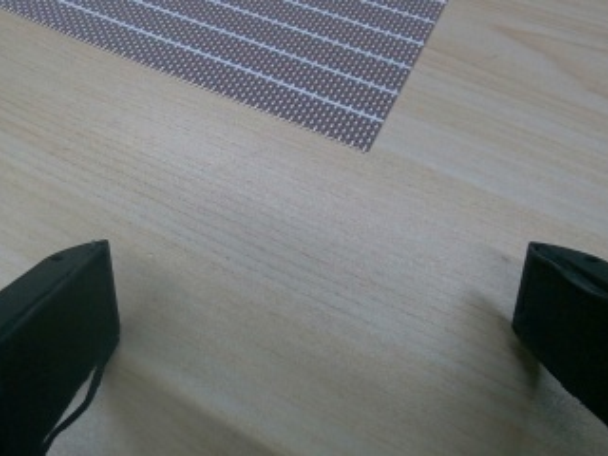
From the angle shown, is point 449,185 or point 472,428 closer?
point 472,428

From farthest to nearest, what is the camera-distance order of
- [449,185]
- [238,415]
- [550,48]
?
[550,48] > [449,185] > [238,415]

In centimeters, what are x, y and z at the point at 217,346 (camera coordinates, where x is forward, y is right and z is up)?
(9.5, -2.0, -2.8)

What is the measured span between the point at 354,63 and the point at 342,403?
0.104 meters

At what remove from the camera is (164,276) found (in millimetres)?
101

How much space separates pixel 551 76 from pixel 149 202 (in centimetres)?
13.4

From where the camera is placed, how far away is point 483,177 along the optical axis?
0.120m

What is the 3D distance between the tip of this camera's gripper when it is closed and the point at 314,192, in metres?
0.016

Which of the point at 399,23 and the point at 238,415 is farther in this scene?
the point at 399,23

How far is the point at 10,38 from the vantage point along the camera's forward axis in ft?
0.445

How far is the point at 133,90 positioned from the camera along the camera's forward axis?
0.128 m

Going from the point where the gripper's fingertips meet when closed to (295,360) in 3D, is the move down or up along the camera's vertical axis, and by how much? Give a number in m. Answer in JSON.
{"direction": "down", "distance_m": 0.024}

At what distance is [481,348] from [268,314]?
0.165ft

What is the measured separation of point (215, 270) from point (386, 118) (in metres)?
0.069

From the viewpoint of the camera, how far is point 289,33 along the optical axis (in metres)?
0.142

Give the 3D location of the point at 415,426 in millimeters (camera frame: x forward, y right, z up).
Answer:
(90, 24, -43)

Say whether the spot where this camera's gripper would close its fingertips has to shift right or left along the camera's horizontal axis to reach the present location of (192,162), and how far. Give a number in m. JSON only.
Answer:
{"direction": "left", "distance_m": 0.034}

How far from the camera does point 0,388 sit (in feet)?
0.169

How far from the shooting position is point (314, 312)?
10.0cm

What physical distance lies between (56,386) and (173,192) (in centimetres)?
6.1

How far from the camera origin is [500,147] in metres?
0.125

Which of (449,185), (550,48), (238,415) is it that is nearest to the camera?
(238,415)

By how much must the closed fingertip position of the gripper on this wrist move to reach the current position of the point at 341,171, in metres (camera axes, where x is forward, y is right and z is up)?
(0.005, 0.009, 0.022)

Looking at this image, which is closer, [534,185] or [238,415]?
[238,415]

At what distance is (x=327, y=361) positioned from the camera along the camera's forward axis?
0.095 meters

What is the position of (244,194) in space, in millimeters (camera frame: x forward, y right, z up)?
(113, -17, 9)

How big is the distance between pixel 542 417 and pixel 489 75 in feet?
0.336
